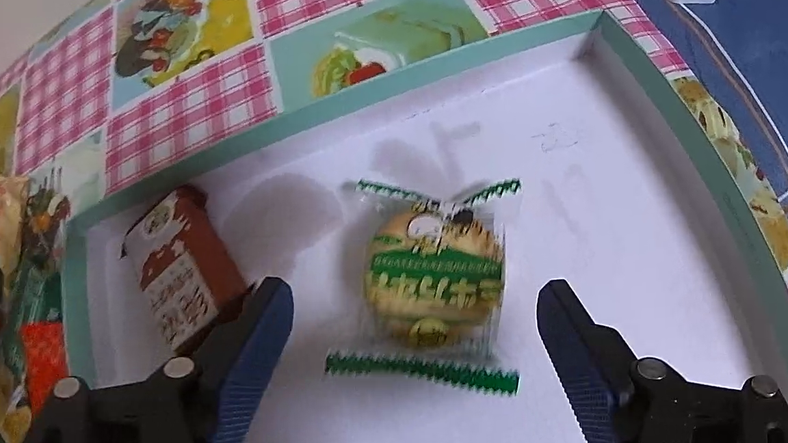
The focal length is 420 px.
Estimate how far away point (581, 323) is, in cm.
8.7
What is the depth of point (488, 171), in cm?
17.6
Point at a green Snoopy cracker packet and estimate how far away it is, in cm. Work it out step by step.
Location: (436, 256)
Opposite edges: (421, 377), (442, 200)
Apparent span = √((442 − 421)² + (377 − 200)²) = 178 px
Real span ≈ 6.3 cm
Distance from the camera = focal length × real span ÷ apparent span = 420 × 6.3 ÷ 178 = 14.9 cm
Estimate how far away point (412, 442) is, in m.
0.132
